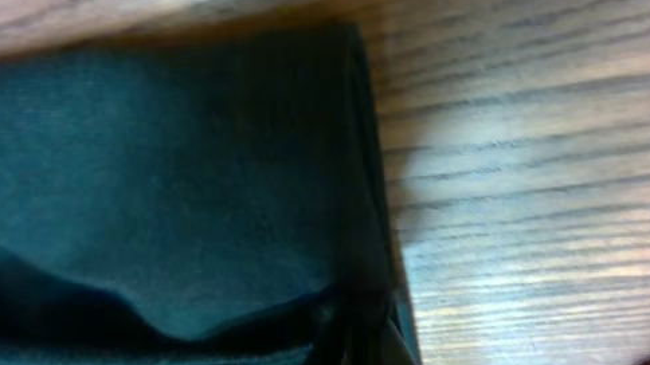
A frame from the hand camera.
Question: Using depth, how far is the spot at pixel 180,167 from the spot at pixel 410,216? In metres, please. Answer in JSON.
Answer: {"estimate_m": 0.057}

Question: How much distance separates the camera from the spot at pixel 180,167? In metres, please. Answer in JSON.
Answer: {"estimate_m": 0.104}

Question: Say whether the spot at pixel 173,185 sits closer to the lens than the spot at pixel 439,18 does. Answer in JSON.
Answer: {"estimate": false}

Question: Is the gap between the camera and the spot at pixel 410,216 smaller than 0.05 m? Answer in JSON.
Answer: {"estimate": false}

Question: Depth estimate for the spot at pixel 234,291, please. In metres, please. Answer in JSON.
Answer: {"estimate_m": 0.126}

